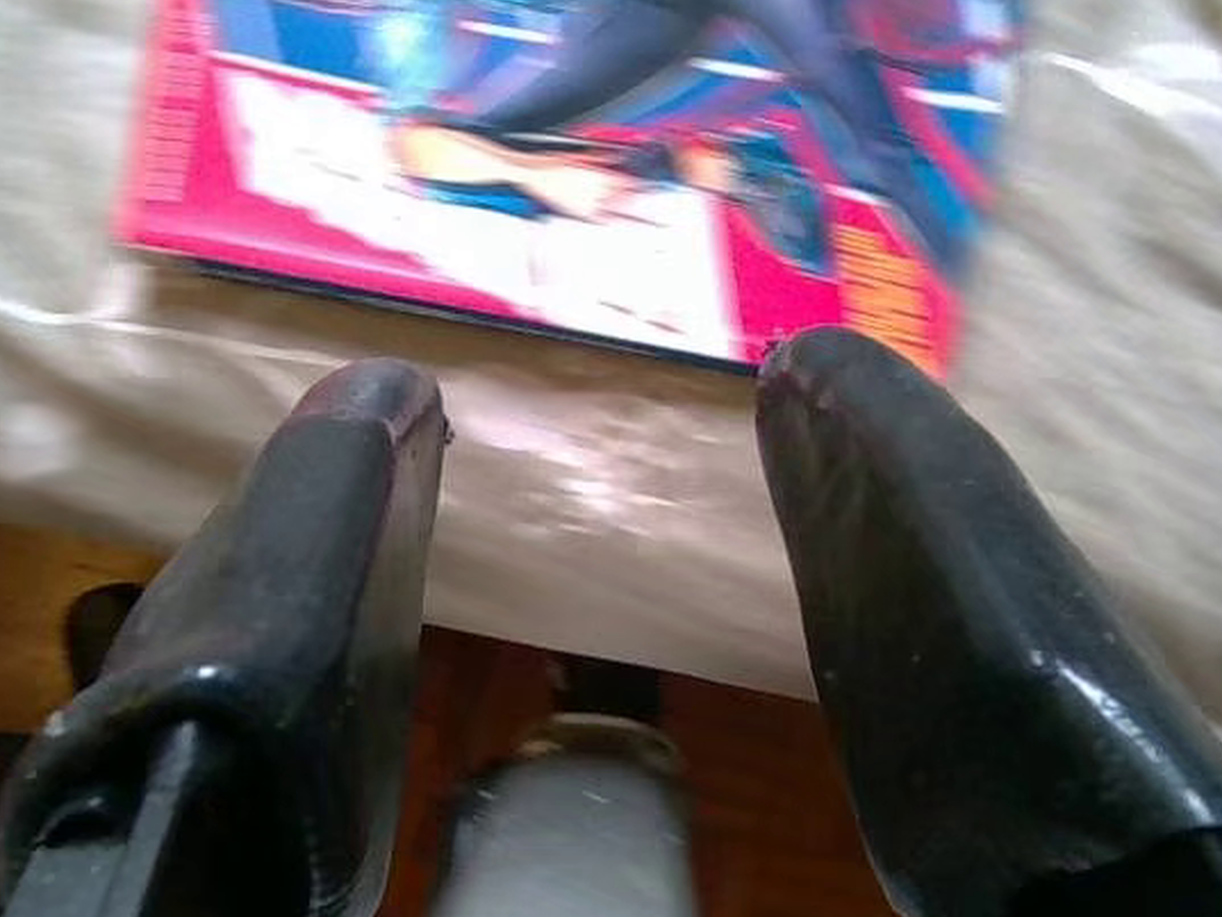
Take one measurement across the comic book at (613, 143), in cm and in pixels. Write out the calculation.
Actual span: about 22.5 cm
Endpoints: (140, 127), (991, 157)
Span in the image = sqrt((991 - 140)^2 + (157 - 127)^2) = 852 px
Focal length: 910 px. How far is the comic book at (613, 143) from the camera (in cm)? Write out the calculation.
Distance from the camera = focal length * actual span / span in the image = 910 * 22.5 / 852 = 24.0 cm
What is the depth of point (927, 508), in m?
0.064
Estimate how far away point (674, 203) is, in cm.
23.7
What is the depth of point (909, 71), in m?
0.231
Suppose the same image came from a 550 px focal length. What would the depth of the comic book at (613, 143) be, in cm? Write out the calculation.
Distance from the camera = focal length * actual span / span in the image = 550 * 22.5 / 852 = 14.5 cm
